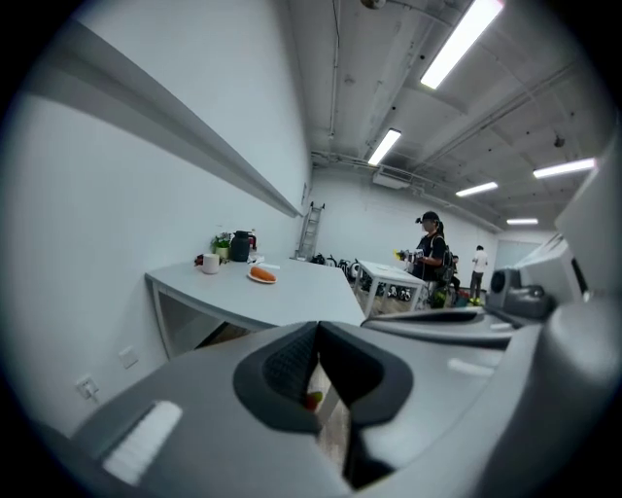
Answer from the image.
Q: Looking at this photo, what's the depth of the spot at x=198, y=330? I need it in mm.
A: about 845mm
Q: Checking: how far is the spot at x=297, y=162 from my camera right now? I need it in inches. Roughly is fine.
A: about 91in
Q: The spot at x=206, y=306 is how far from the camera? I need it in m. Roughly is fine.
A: about 0.43m
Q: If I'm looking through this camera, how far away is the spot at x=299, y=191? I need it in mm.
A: about 2879mm
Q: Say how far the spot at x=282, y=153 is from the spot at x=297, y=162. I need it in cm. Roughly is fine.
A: about 86cm
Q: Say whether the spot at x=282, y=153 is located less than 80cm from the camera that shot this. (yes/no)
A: no
